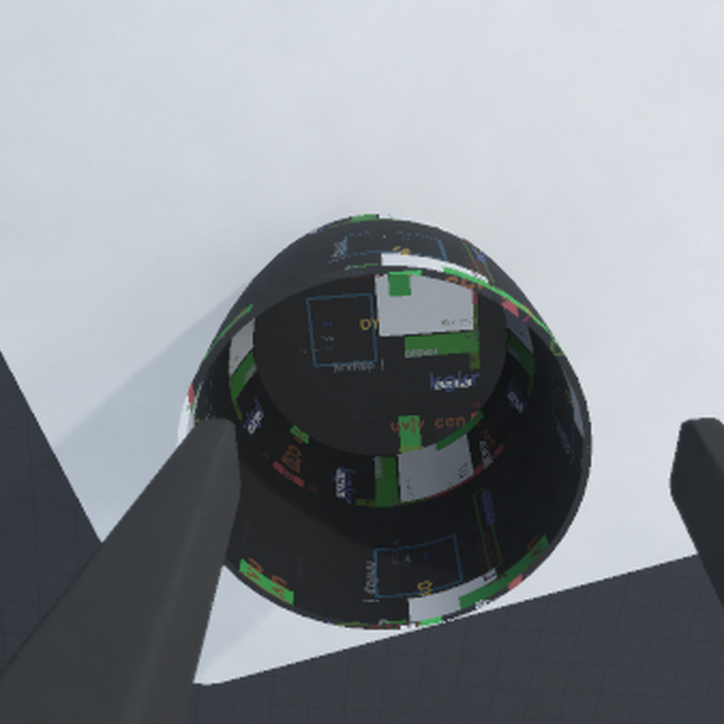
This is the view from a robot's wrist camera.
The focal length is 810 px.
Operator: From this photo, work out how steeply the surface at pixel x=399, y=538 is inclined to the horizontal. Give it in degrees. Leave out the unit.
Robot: 87
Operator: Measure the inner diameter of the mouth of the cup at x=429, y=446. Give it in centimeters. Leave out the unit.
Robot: 9
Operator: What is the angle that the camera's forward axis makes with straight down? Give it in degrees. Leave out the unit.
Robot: 23
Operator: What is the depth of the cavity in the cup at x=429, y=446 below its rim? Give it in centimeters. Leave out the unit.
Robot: 7
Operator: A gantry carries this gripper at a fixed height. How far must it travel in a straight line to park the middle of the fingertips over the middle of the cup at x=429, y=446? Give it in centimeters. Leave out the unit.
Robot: 4
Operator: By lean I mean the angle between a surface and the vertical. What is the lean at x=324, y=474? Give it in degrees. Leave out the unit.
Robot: 9
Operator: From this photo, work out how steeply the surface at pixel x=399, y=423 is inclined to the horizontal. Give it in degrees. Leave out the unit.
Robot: 0
